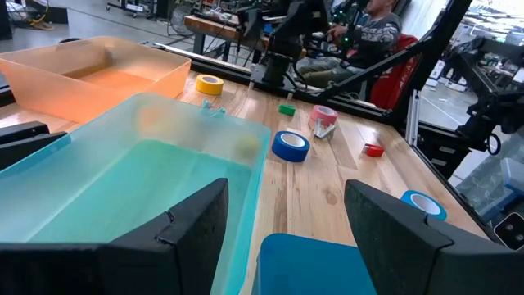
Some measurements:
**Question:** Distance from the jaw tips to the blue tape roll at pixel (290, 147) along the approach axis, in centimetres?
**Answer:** 29.0

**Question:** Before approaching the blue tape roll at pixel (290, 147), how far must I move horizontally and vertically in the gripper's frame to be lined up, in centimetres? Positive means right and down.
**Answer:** (+2.9, +8.1)

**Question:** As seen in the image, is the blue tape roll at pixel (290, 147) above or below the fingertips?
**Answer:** above

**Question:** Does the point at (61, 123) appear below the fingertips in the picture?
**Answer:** no

